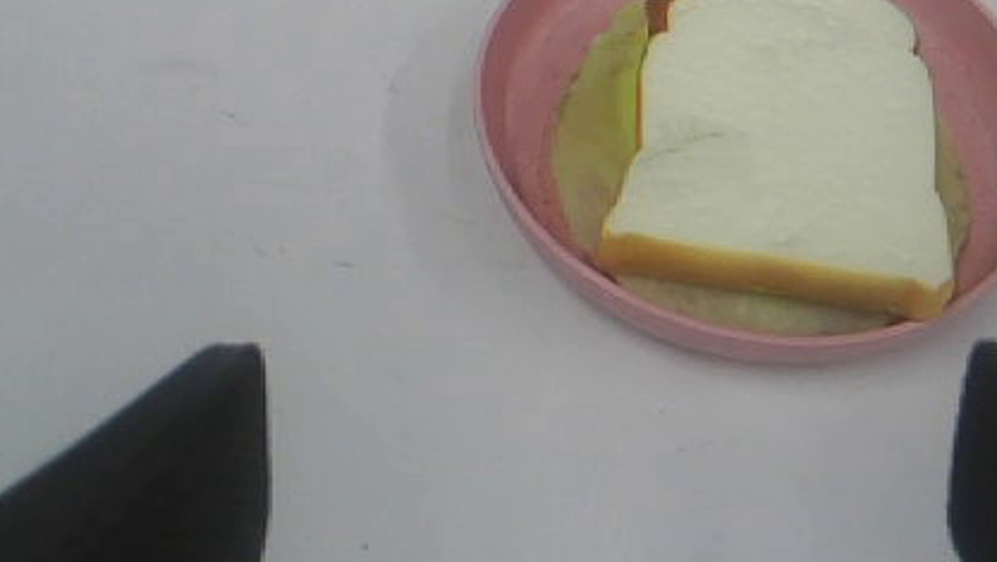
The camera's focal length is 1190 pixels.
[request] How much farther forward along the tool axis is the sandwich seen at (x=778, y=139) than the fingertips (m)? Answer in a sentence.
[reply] Along where the gripper points, the separation between its tips and the sandwich seen at (x=778, y=139) is 0.263 m.
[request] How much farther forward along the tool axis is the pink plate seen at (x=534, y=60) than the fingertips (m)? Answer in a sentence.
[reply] Along where the gripper points, the separation between its tips and the pink plate seen at (x=534, y=60) is 0.340 m.
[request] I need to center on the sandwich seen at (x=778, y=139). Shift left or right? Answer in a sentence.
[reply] From the hand's current position, the sandwich seen at (x=778, y=139) is to the right.
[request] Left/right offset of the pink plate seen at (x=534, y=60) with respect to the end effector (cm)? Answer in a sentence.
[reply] For the fingers to line up with the pink plate seen at (x=534, y=60), the hand should shift 2.5 cm left.
